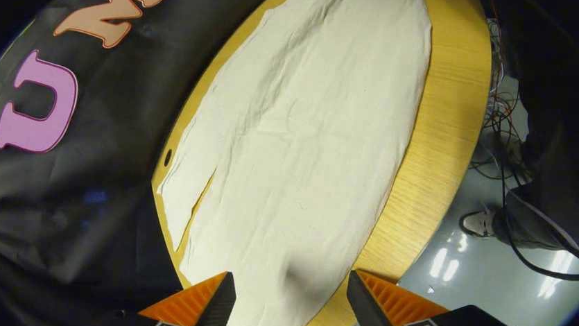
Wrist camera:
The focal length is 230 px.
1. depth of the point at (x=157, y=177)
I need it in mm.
573 mm
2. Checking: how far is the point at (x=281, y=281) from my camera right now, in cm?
17.1 cm
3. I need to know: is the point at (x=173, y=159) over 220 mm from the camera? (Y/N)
Y
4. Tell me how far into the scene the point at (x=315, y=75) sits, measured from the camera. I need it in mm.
226 mm
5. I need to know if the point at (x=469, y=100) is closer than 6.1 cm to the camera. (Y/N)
N
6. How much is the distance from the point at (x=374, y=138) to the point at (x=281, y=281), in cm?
15.9 cm
